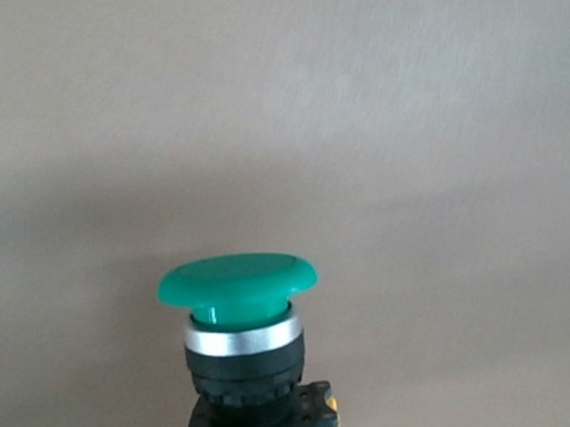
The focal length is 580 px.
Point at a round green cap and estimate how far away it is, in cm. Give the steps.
Pixel: (236, 291)
Opposite edges: (160, 299), (312, 285)
Size in pixels = √((312 − 160)² + (299 − 285)²) = 153 px
True size ≈ 3.9 cm
Distance = focal length × true size / size in pixels = 580 × 3.9 / 153 = 14.8 cm
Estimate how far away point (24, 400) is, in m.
0.24
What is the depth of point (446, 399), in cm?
25.0
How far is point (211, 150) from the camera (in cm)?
22.3
